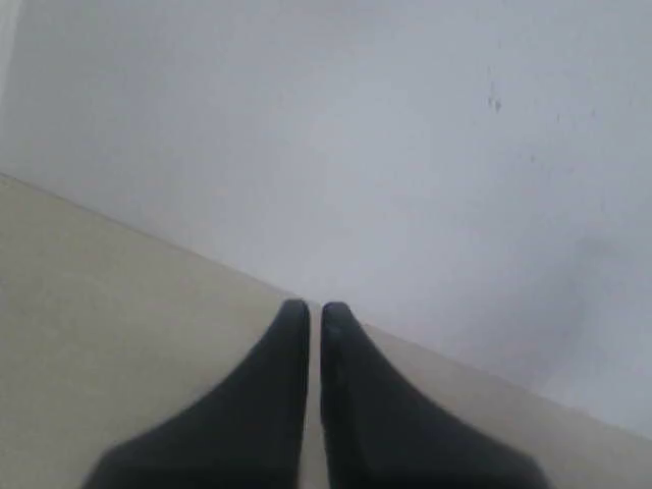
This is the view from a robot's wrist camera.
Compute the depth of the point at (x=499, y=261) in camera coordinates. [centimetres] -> Looks like 56.0 cm.
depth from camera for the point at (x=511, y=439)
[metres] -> The depth is 0.544 m.
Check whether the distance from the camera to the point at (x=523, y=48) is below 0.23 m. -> Nope
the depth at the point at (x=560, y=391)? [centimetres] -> Close to 61.9 cm.
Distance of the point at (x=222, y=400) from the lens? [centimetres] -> It's 7.2 cm away.
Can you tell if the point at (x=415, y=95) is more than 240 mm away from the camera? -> Yep
